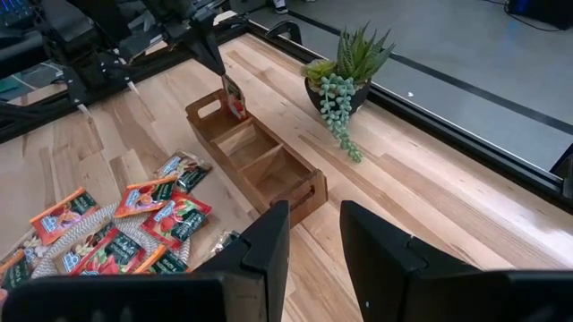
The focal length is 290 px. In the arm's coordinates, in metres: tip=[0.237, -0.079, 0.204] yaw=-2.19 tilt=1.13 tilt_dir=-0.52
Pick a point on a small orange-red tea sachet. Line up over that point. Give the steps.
Small orange-red tea sachet: at (235, 101)
Spot straight below the gripper: below the image
Error right in the image ≈ -0.128 m
Error up in the image ≈ 0.309 m
Image right, in the arm's axes = (cos(yaw), sin(yaw)) = (cos(-2.19), sin(-2.19)) = (-0.580, -0.814)
Image up, in the arm's axes = (-sin(yaw), cos(yaw)) = (0.814, -0.580)
Move = error right × image right + error up × image up = -0.128 × (-0.580, -0.814) + 0.309 × (0.814, -0.580) = (0.326, -0.075) m
Goal = tip + move = (0.237, -0.079) + (0.326, -0.075) = (0.563, -0.154) m
Distance to move = √(0.326² + (-0.075)²) = 0.335 m
Lined up before moving (within 0.02 m)? 0.335 ≥ 0.02, so no
